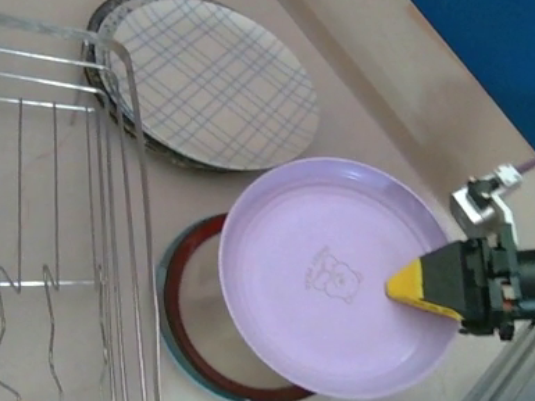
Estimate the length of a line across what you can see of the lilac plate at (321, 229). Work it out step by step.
Actual size ≈ 19.1 cm
Edges: (322, 159), (349, 397)
Size in pixels = √((349 - 322)² + (397 - 159)²) = 240 px
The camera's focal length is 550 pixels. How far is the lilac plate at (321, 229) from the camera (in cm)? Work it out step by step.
Distance from the camera = focal length × actual size / size in pixels = 550 × 19.1 / 240 = 43.8 cm
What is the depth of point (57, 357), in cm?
45.4
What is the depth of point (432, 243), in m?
0.47
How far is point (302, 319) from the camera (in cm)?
41.9
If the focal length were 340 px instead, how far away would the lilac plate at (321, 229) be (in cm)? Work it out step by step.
Distance from the camera = focal length × actual size / size in pixels = 340 × 19.1 / 240 = 27.1 cm
